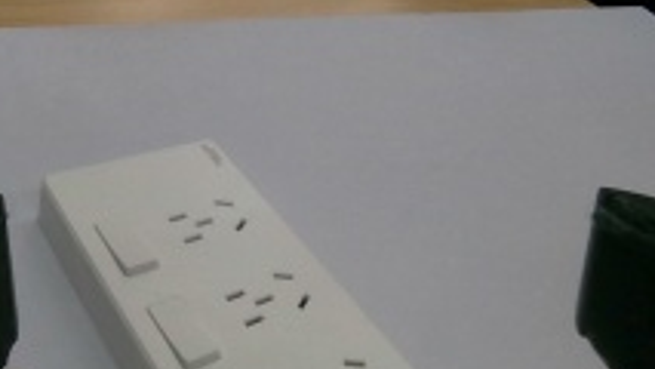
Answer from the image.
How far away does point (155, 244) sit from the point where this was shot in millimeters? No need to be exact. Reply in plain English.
The distance from the camera to point (155, 244) is 254 millimeters.
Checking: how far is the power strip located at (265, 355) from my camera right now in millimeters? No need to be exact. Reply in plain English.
In camera coordinates, the power strip located at (265, 355) has a depth of 232 millimeters.
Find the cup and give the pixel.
I don't see the cup anywhere in the frame.
